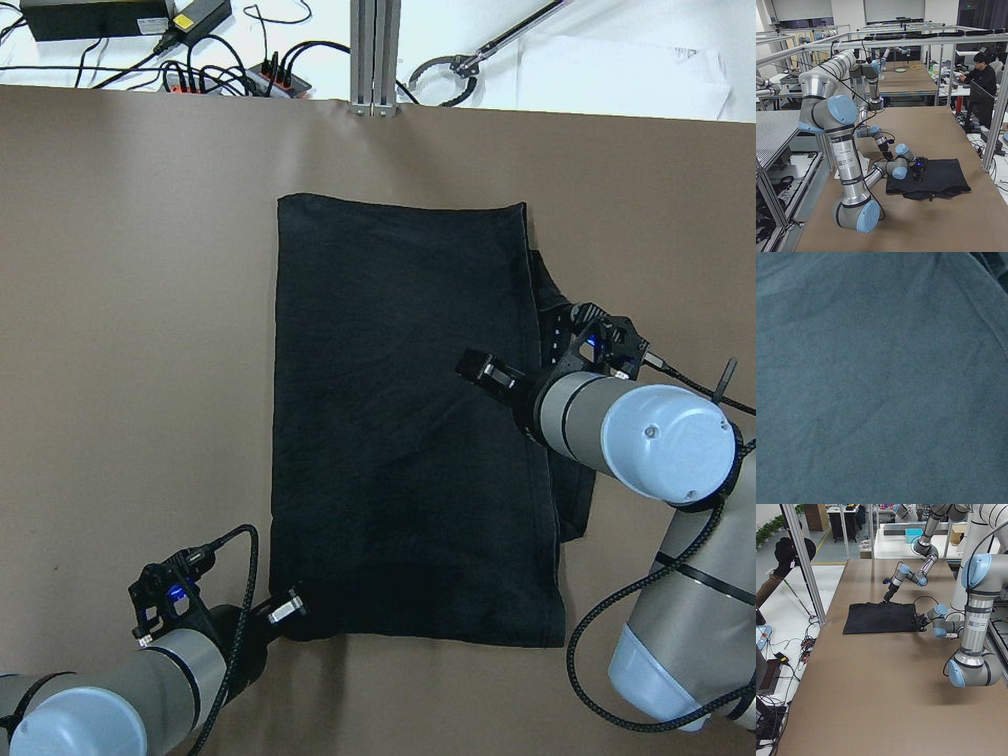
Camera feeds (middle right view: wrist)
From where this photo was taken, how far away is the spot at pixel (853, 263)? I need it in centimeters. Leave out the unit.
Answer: 31.1
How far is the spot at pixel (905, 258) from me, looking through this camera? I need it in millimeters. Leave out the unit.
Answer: 288
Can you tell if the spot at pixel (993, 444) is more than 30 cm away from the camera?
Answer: Nope.
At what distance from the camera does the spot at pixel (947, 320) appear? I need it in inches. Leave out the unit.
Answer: 10.1
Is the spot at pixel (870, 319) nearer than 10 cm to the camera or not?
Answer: Nope.
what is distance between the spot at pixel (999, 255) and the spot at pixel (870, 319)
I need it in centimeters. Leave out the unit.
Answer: 9.8
